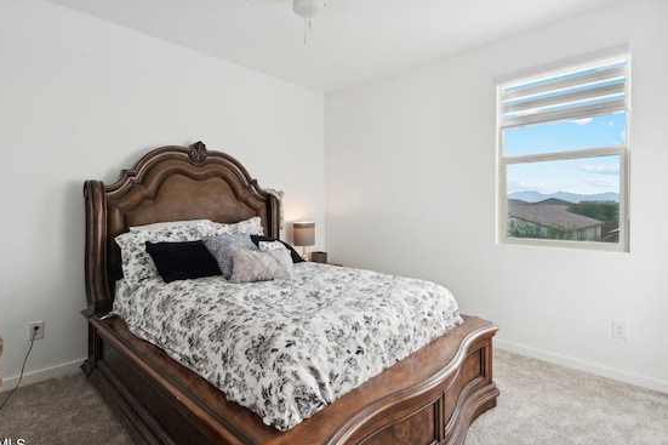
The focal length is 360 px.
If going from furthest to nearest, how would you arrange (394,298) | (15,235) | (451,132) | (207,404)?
(451,132), (15,235), (394,298), (207,404)

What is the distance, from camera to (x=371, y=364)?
66.7 inches

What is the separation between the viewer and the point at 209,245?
2.70 metres

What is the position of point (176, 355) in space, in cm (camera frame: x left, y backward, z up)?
(81, -188, -68)

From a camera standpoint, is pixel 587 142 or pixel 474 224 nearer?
pixel 587 142

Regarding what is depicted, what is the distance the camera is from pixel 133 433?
1.90 meters

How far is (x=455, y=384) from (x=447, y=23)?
2.59 m

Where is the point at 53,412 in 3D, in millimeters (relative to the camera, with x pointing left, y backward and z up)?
(1663, -2161, -1126)

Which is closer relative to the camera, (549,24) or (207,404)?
(207,404)

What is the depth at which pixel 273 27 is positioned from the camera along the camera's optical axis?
2.89 m

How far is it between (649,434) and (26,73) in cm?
441

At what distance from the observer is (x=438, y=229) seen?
3610mm

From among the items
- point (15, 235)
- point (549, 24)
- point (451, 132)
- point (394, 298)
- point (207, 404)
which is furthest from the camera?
point (451, 132)

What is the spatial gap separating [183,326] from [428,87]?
3.08 metres

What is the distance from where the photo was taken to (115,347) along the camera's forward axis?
2188mm

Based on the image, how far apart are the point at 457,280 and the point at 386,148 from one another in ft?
5.16

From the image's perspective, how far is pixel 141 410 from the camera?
6.39ft

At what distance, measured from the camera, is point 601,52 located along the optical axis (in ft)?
8.67

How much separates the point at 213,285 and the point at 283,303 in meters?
0.58

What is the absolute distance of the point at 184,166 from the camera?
3.17 m

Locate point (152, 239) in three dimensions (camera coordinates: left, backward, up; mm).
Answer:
(1366, -2704, -124)

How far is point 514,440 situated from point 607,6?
294 cm

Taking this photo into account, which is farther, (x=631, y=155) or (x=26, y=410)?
(x=631, y=155)
